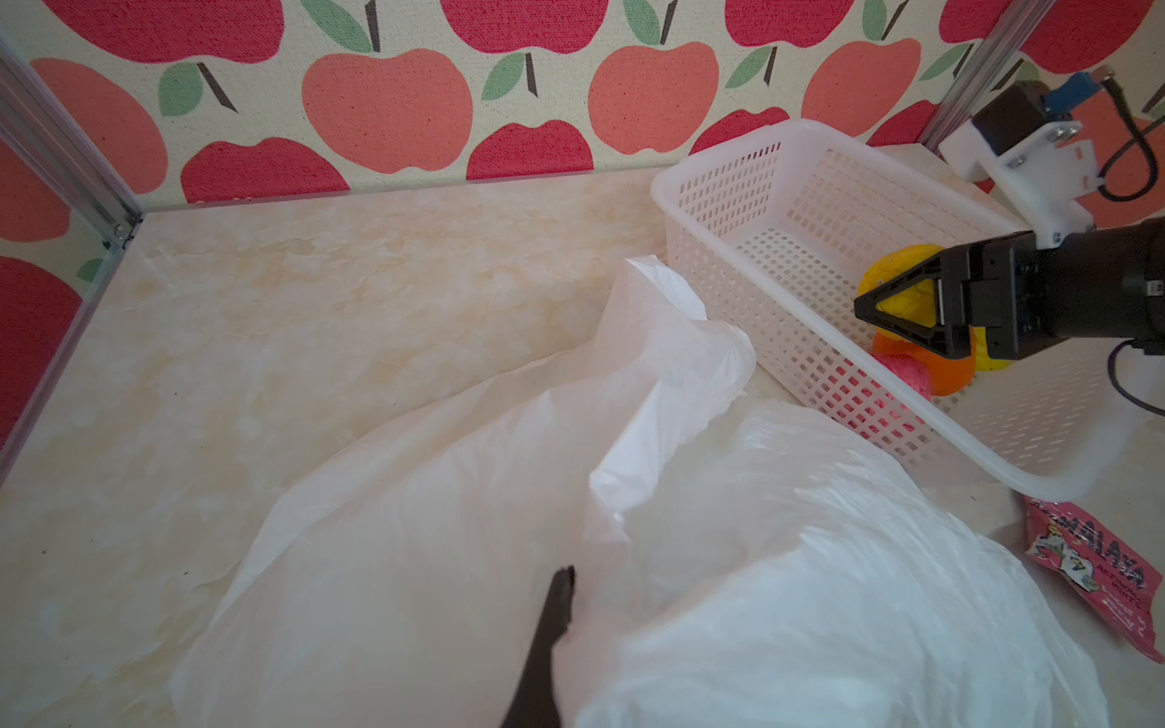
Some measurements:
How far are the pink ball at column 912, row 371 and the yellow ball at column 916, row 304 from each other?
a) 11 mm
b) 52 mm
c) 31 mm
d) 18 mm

b

